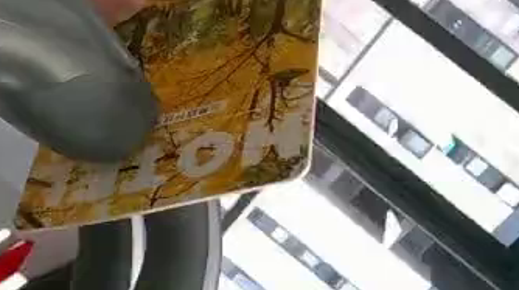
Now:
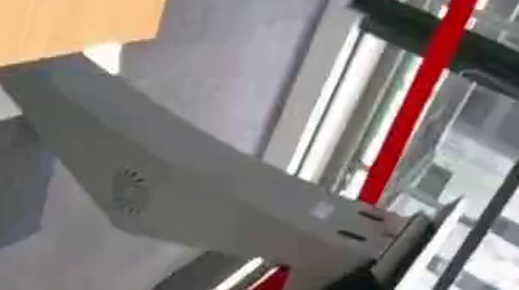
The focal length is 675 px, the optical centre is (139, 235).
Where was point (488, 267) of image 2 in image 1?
[240, 251]
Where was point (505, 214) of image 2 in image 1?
[259, 206]
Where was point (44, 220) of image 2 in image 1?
out of view
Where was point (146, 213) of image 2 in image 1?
out of view
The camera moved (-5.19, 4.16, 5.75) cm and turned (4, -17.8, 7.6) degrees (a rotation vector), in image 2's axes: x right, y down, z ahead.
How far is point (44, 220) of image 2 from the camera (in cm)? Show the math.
Same point in image 1: out of view, so can't triangulate
Depth by eye ≈ 211.0 cm
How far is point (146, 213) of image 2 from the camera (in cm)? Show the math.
Same point in image 1: out of view, so can't triangulate
Depth by eye ≈ 131.8 cm
